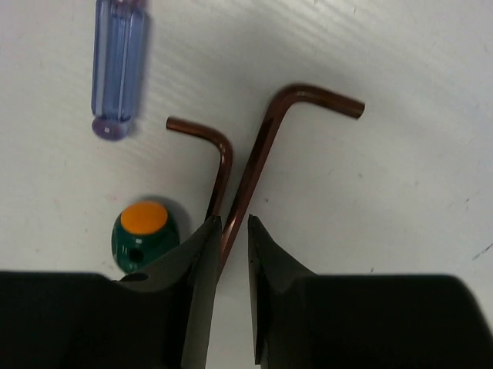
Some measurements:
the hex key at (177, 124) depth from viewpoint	14.0 cm.
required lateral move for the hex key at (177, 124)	Left.
